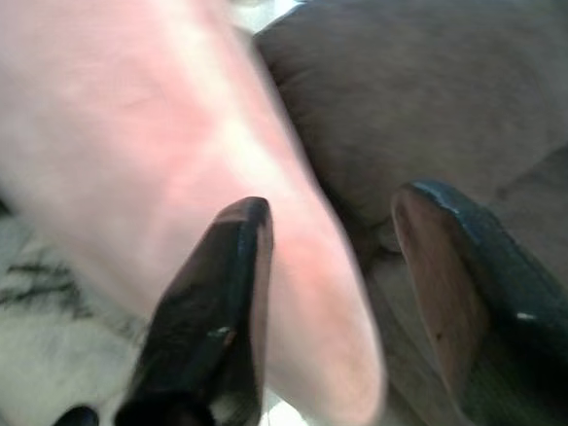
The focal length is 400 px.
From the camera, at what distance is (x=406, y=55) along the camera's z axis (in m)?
0.341

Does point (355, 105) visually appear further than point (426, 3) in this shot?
No

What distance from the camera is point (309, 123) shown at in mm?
348

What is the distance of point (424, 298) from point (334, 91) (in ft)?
0.900

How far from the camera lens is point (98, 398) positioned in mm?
652

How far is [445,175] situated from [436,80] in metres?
0.084

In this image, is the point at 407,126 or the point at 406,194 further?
the point at 407,126

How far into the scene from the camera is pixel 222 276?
0.064 metres

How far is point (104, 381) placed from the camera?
2.205ft

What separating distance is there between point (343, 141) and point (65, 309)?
65.6cm

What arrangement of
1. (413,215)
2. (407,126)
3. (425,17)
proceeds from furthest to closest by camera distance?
(425,17), (407,126), (413,215)

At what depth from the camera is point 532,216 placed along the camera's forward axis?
0.412 m

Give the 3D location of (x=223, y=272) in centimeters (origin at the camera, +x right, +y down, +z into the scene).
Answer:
(-1.0, 1.0, 6.5)

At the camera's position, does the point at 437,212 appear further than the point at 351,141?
No

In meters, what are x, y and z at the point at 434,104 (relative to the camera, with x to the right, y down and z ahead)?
(0.128, -0.093, 0.332)

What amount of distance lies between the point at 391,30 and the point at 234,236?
0.346 m

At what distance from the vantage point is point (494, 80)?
365mm

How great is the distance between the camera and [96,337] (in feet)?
2.329

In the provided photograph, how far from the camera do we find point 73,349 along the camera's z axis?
0.694 m

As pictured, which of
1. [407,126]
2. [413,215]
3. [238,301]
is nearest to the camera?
[238,301]

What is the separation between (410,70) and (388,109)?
45mm

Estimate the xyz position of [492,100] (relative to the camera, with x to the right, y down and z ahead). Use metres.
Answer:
(0.193, -0.104, 0.360)

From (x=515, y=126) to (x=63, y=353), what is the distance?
76.3 centimetres
